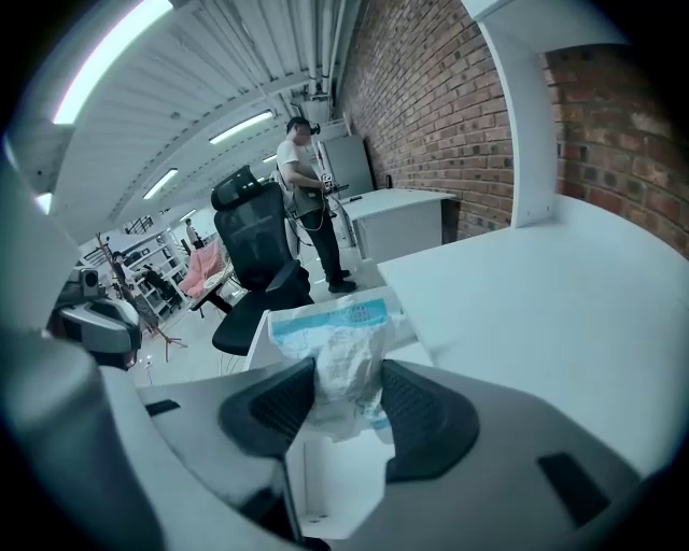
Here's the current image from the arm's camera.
> In this picture, how far from the camera is the spot at pixel (x=244, y=212) in millimeters? A rough figure will do.
Depth: 799 mm.
> nearer the camera? the spot at pixel (x=399, y=419) or the spot at pixel (x=411, y=295)
the spot at pixel (x=399, y=419)
> quick q: the spot at pixel (x=350, y=213) farther from cam than the spot at pixel (x=360, y=355)? True or false?
true
> Depth to the spot at pixel (x=215, y=338), please. Use millimeters. A rough figure will do.
677 mm, roughly.
> The spot at pixel (x=362, y=211) — depth in millimeters? A rough figure will do.
That's 869 mm.
